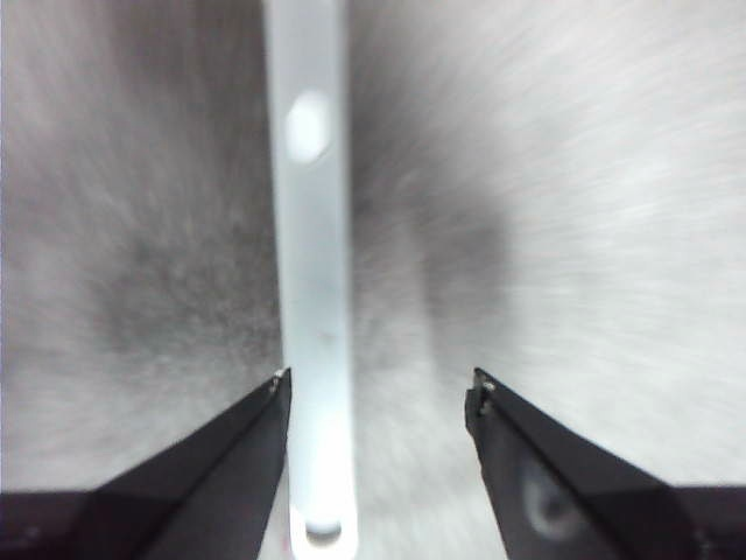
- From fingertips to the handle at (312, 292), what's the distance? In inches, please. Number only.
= 1.5
